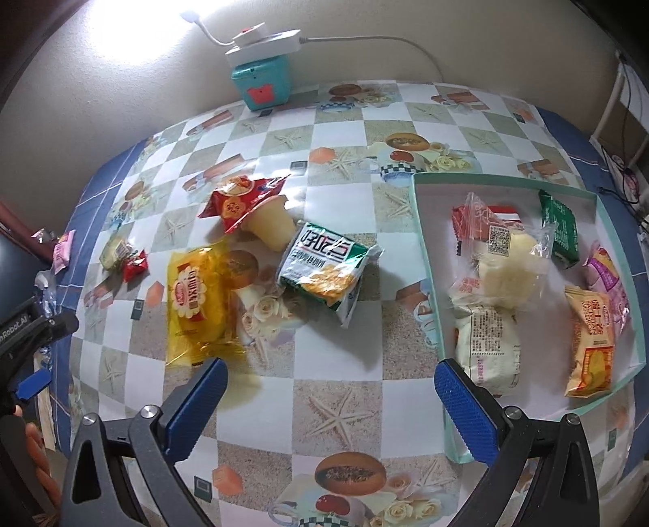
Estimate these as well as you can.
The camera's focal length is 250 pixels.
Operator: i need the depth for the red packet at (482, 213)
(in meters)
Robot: Around 0.134 meters.
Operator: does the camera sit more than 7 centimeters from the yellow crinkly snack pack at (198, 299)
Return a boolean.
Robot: True
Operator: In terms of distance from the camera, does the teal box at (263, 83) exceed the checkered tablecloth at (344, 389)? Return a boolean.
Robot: True
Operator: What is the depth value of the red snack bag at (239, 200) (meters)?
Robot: It's about 0.194 meters away.
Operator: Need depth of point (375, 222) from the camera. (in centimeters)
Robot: About 21.7 centimeters from the camera.
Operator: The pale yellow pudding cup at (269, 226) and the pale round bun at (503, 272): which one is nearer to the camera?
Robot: The pale round bun, by the look of it.
